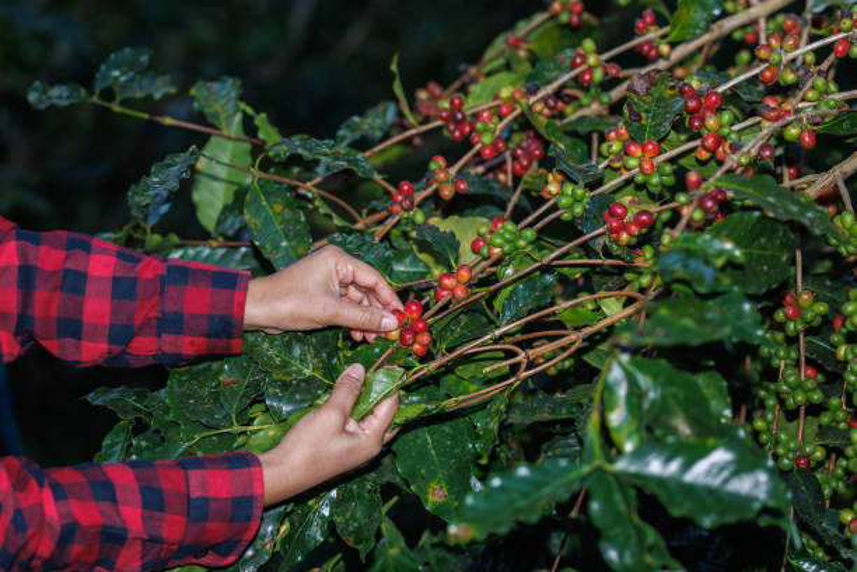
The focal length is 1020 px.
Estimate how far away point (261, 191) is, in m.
1.142
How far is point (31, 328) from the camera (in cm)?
108.6
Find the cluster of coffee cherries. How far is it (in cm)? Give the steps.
Location: (502, 239)
Opposite edges: (471, 244), (535, 232)
Size in the image = √((535 − 471)² + (244 − 232)²) = 65 px
True size ≈ 6.5 cm
Depth = focal length × true size ÷ size in the image = 1020 × 6.5 ÷ 65 = 102.0 cm
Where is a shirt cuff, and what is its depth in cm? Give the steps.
Location: (221, 508)
Opposite edges: (206, 565), (237, 452)
Size in the image = √((237 − 206)² + (565 − 452)²) = 117 px
True size ≈ 10.9 cm
Depth = focal length × true size ÷ size in the image = 1020 × 10.9 ÷ 117 = 95.0 cm
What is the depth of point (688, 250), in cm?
82.1
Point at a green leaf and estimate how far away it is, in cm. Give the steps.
Location: (706, 480)
Opposite edges: (614, 464), (787, 492)
Size in the image = √((787 − 614)² + (492 − 464)²) = 175 px
True size ≈ 12.9 cm
Depth = focal length × true size ÷ size in the image = 1020 × 12.9 ÷ 175 = 75.2 cm
